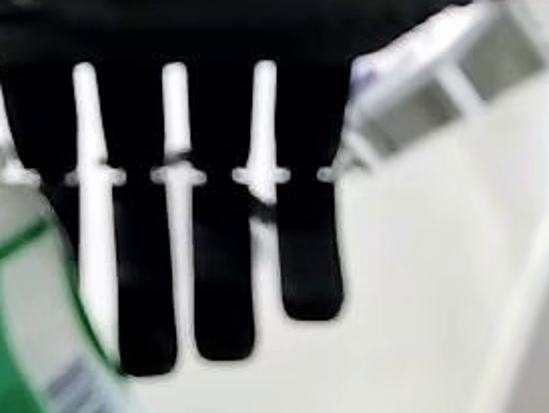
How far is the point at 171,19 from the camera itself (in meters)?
0.062

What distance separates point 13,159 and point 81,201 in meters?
0.014

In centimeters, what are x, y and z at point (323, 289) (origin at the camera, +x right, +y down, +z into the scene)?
(0.8, 1.5, 11.0)

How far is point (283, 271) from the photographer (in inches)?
4.36

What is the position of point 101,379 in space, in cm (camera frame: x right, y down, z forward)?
(-3.2, 3.2, 10.7)

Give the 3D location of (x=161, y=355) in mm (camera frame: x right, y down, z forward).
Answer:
(-22, 29, 114)

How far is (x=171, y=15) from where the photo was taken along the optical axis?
0.201 feet

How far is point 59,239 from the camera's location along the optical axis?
99mm

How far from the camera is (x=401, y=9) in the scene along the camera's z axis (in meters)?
0.064

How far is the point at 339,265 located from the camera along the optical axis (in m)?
0.113

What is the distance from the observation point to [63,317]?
0.331 feet

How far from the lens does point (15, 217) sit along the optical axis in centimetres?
9.4

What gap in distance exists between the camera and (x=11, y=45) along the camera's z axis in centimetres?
6.6
